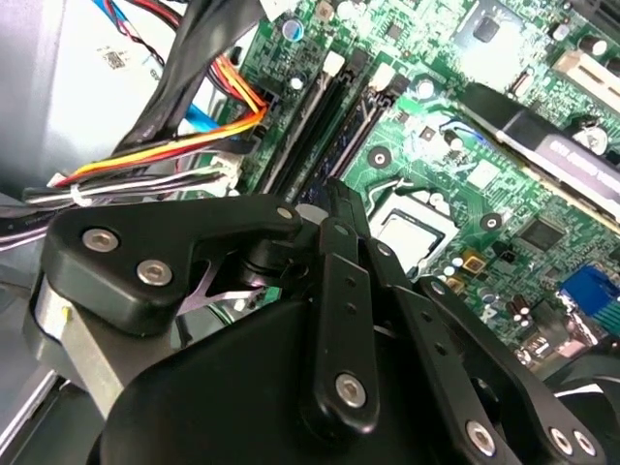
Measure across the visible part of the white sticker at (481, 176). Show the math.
Real size ~ 1.4 cm
Opposite edges: (474, 185), (492, 163)
Apparent size = sqrt((492 - 474)**2 + (185 - 163)**2) = 28 px
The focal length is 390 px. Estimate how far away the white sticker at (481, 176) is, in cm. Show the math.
Distance = focal length * real size / apparent size = 390 * 1.4 / 28 = 19.5 cm
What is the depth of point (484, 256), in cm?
22.6
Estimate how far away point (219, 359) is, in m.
0.065
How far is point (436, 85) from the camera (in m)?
0.177
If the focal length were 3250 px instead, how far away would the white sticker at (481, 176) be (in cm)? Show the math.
Distance = focal length * real size / apparent size = 3250 * 1.4 / 28 = 162.5 cm
